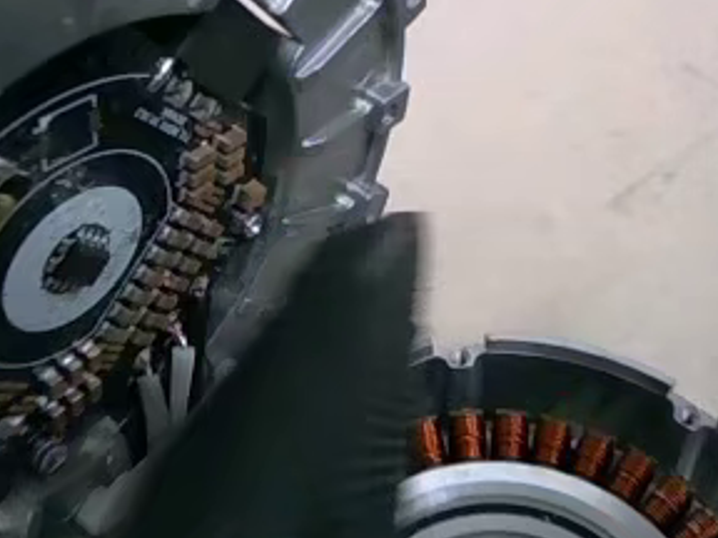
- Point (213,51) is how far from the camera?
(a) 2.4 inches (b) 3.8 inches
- (b) 3.8 inches
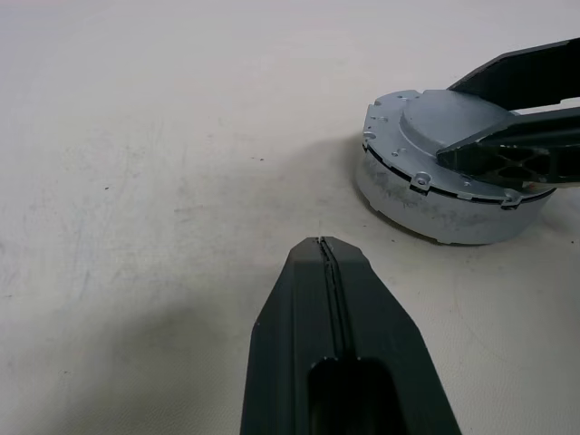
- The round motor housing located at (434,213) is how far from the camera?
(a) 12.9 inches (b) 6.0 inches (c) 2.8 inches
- (b) 6.0 inches
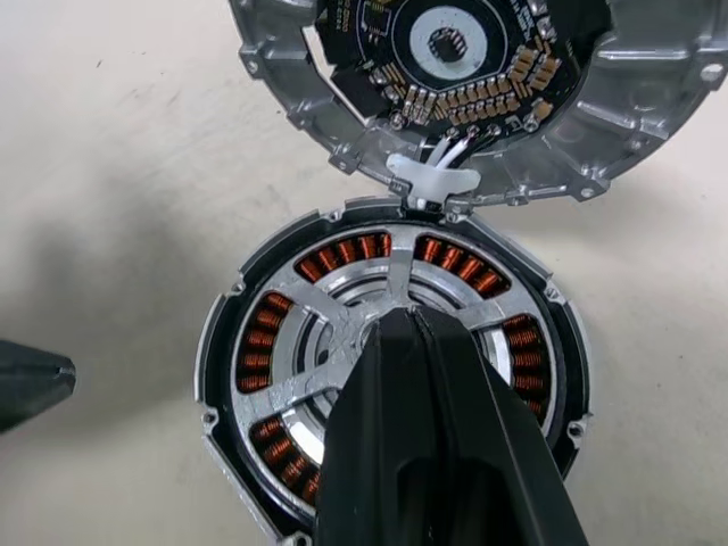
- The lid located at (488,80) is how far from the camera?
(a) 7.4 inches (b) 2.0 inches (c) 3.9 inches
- (c) 3.9 inches
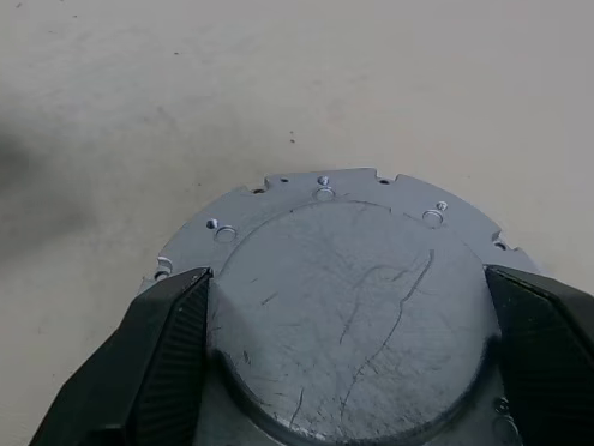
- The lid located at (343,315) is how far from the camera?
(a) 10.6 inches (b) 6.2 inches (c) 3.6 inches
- (c) 3.6 inches
